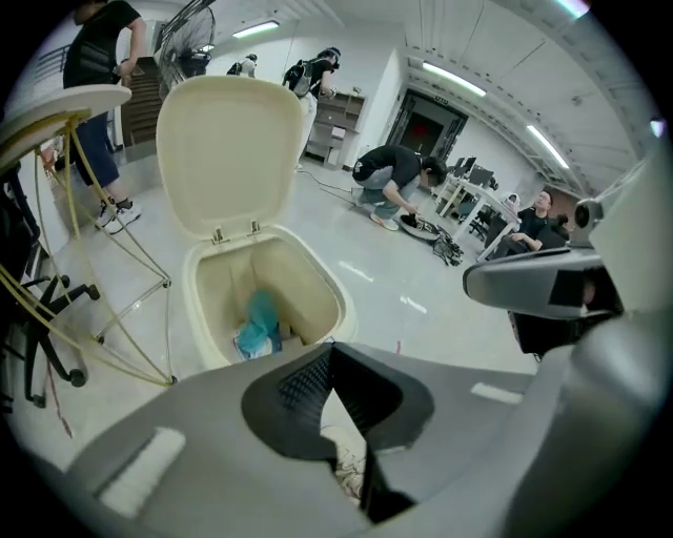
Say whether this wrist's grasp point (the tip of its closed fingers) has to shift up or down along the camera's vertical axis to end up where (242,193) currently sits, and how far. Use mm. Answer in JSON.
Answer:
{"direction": "up", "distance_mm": 180}

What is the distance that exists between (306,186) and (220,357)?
1733mm

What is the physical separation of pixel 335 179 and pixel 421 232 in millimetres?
1388

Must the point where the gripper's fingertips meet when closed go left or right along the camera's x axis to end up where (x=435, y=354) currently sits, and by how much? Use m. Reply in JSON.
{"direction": "right", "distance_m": 0.498}

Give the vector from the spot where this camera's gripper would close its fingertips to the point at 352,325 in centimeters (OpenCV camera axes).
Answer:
(1.9, 2.8, 10.4)

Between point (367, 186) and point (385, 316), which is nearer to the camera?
point (385, 316)

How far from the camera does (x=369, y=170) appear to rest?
111.1cm

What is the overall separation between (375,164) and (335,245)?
0.734 meters

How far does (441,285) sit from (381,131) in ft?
12.369

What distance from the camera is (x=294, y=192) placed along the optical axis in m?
1.383

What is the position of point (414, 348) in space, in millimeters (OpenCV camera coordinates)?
(382, 381, 646)

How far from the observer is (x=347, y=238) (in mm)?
1099

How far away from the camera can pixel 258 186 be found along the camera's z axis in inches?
9.53

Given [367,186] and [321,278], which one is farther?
[367,186]

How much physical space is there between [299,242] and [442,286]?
3.826 feet

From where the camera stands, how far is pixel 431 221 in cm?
213.3

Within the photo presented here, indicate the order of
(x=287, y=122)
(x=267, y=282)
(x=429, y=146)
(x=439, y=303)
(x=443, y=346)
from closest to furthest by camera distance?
(x=287, y=122)
(x=267, y=282)
(x=443, y=346)
(x=439, y=303)
(x=429, y=146)

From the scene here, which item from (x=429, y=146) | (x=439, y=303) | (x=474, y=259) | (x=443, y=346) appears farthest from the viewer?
(x=429, y=146)

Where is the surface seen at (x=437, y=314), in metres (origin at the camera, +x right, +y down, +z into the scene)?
(0.629, 0.287, 0.831)

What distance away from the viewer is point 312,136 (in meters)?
2.337

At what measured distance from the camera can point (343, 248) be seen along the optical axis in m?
1.003

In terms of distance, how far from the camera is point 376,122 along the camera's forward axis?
238.1cm

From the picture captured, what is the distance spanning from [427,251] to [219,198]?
154.1 cm

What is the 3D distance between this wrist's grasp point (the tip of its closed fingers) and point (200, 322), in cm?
17.2

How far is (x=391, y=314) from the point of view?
746 millimetres

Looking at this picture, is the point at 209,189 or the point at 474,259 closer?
the point at 209,189

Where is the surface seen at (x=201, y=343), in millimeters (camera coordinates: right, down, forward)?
(-149, 86, 139)
